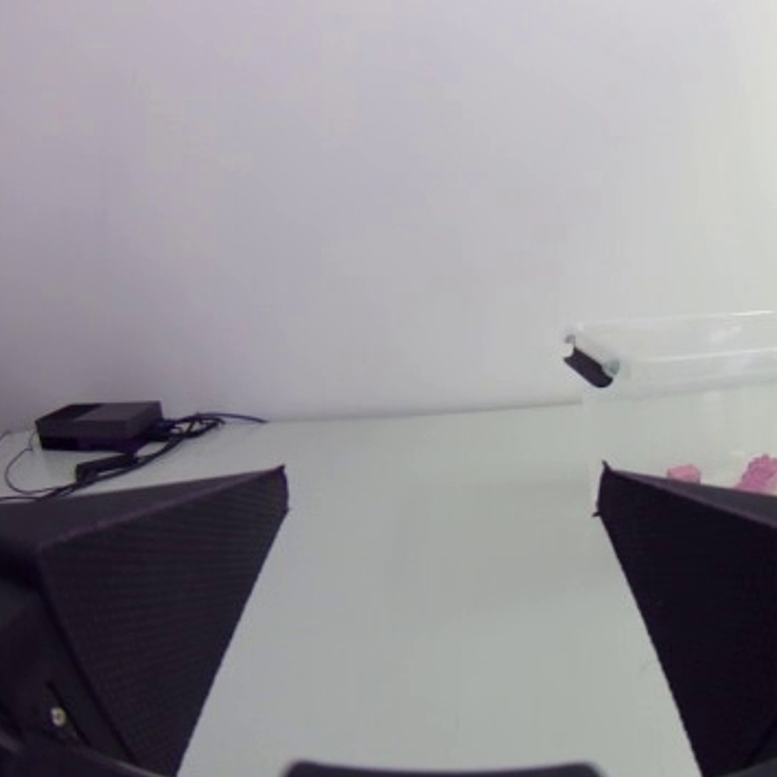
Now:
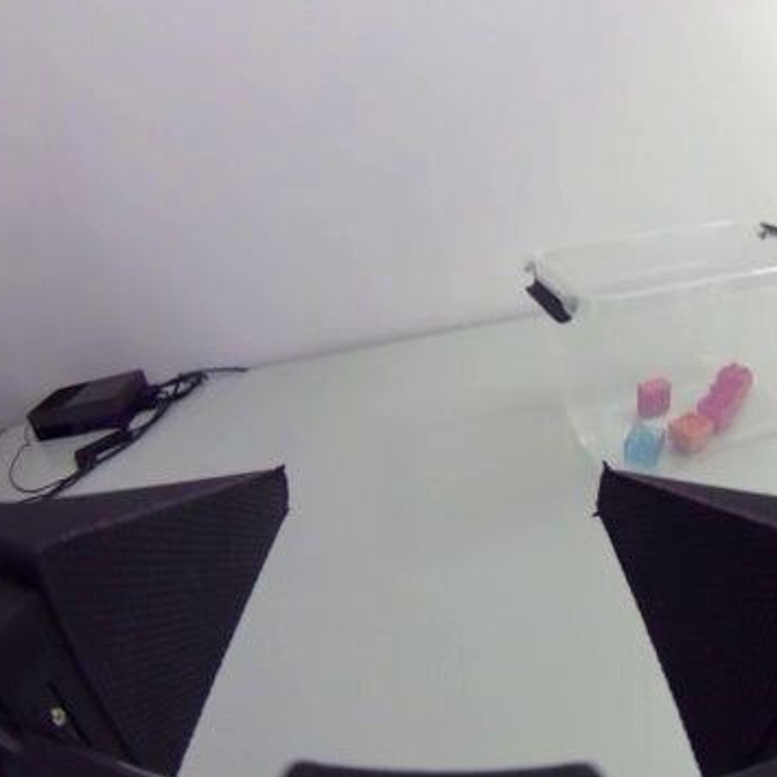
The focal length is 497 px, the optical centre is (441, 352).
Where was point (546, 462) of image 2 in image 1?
[566, 540]
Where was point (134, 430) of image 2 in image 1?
[141, 457]
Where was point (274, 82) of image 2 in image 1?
[333, 136]
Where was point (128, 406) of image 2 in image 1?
[138, 433]
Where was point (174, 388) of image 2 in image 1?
[188, 426]
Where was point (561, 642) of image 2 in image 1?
[570, 721]
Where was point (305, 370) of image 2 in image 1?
[325, 429]
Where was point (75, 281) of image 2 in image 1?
[108, 300]
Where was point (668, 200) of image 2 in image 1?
[707, 295]
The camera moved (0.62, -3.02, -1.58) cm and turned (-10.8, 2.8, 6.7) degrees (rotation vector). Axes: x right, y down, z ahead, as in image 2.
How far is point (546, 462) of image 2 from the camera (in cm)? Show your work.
In image 1: (566, 540)
Lens distortion: too large to triangulate
Depth by eye ≈ 45.9 cm
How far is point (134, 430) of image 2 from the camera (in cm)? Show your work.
In image 1: (141, 457)
Lens distortion: too large to triangulate
Depth by eye ≈ 66.1 cm
